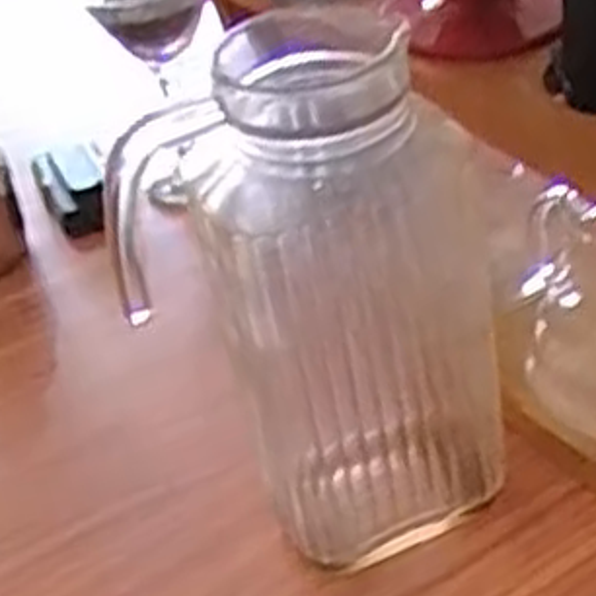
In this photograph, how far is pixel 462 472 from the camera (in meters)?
0.590

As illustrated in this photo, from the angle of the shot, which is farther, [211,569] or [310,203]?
[211,569]

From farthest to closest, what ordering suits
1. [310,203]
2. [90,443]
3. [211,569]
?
[90,443]
[211,569]
[310,203]

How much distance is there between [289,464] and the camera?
638 mm

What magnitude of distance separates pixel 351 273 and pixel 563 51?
14.5cm

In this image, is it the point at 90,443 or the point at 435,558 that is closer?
the point at 435,558

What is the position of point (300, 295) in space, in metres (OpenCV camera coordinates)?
(0.001, -0.001, 0.503)

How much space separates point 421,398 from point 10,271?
37.9 cm

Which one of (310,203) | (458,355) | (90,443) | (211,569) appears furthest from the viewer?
(90,443)

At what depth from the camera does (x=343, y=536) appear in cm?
59.3

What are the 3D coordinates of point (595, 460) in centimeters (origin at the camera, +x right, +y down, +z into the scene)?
(14.7, 8.1, 61.3)

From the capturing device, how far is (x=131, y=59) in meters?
0.842

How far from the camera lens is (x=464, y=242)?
512 millimetres

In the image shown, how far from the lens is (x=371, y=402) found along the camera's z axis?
1.814 feet

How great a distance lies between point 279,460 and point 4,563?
5.73 inches

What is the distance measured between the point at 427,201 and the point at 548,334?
0.173 m

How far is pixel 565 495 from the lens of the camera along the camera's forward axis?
2.001 feet

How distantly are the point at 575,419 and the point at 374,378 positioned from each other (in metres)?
0.143

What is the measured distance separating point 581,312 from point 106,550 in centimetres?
27.0

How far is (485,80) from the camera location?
1.847ft

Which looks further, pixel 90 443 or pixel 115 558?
pixel 90 443

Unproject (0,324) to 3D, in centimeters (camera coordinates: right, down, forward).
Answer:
(-18.2, 1.7, 80.1)

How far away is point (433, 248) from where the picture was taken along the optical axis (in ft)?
1.661
